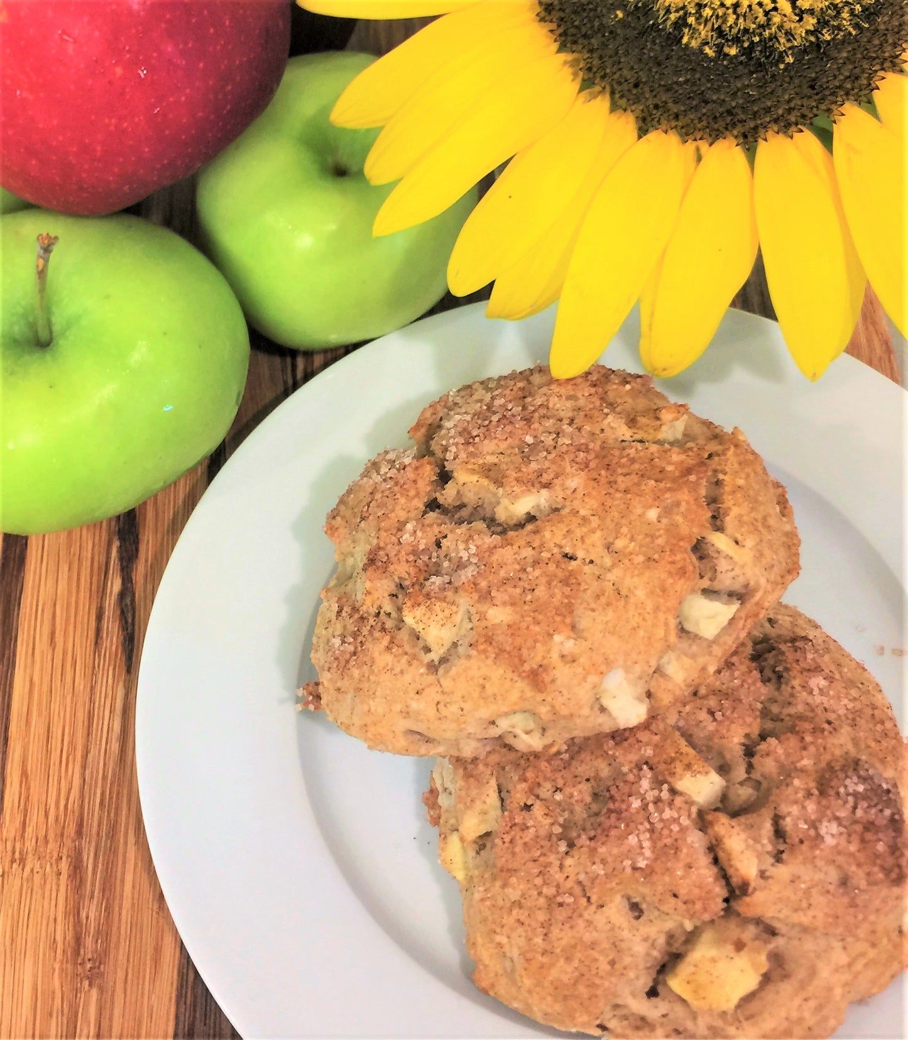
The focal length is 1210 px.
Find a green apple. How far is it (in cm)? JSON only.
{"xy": [317, 221], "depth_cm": 26.3}
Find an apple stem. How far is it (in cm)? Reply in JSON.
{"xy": [41, 287], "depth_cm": 24.6}
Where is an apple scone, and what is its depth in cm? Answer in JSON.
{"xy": [545, 566], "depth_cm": 22.9}
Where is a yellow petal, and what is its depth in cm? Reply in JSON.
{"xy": [619, 249], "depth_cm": 23.8}
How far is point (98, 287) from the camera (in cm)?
25.5
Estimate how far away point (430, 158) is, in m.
0.236
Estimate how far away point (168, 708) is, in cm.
27.1
